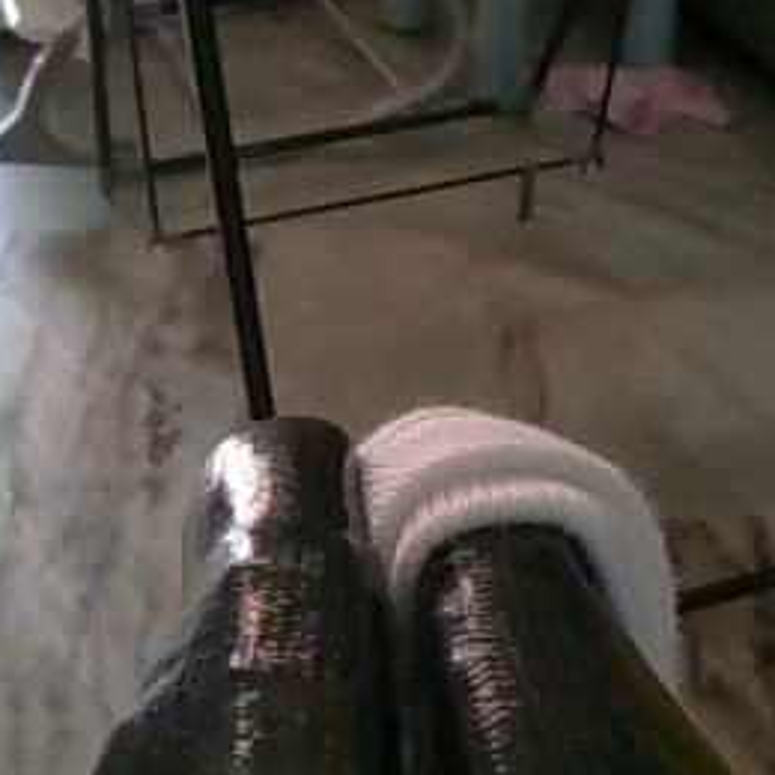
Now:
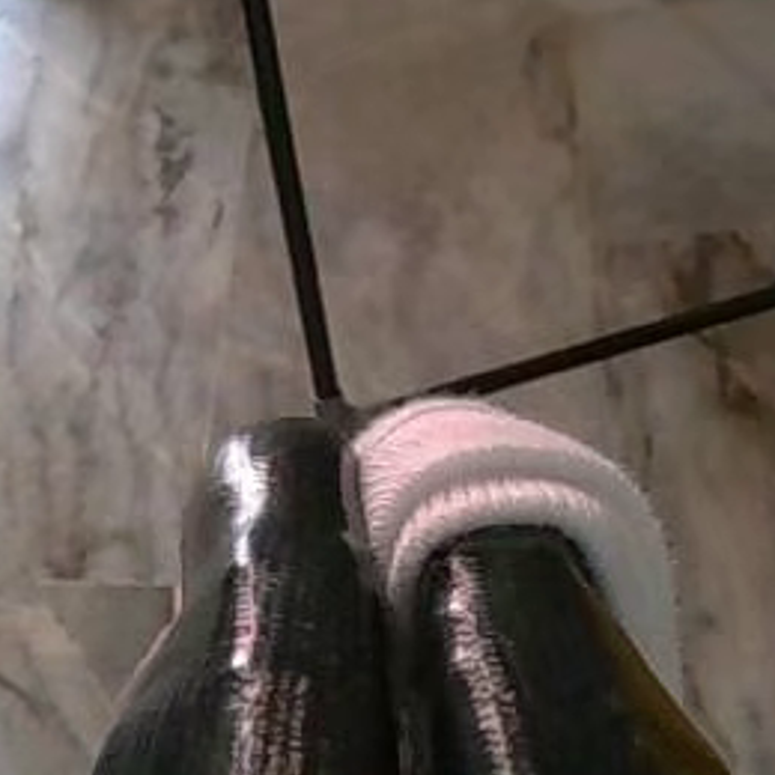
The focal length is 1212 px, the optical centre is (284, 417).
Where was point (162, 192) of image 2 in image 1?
[149, 465]
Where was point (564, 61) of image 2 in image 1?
[535, 352]
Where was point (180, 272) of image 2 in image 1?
[163, 545]
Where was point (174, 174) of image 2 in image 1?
[162, 448]
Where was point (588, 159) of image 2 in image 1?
hidden
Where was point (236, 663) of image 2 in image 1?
on the gripper
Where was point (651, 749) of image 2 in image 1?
on the gripper
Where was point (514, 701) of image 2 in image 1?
on the gripper
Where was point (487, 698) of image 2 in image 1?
on the gripper
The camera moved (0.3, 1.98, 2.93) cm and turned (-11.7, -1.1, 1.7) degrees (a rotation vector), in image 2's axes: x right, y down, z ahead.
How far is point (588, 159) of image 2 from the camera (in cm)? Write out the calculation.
Match in image 1: hidden, so can't triangulate
Depth ≈ 108.8 cm
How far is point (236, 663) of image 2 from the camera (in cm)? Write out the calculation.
Match in image 1: it moves with the camera, so can't triangulate
Depth ≈ 6.5 cm
